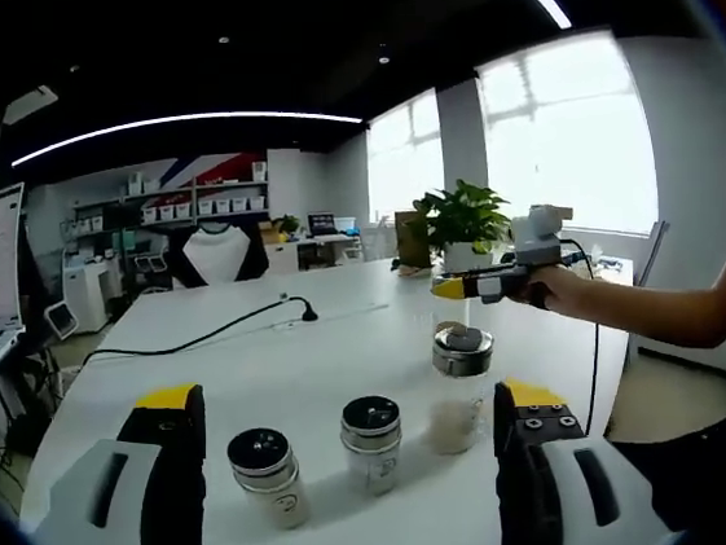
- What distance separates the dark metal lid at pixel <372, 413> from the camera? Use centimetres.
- I'd estimate 17.9 centimetres.
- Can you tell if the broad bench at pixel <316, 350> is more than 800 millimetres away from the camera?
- No.
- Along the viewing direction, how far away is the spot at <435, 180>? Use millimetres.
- Somewhere near 3122 millimetres.
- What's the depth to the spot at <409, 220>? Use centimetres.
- 112.4 centimetres or so.
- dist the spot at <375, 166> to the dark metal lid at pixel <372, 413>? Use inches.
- About 171.3 inches, straight-line.
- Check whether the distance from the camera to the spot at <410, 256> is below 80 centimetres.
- No.
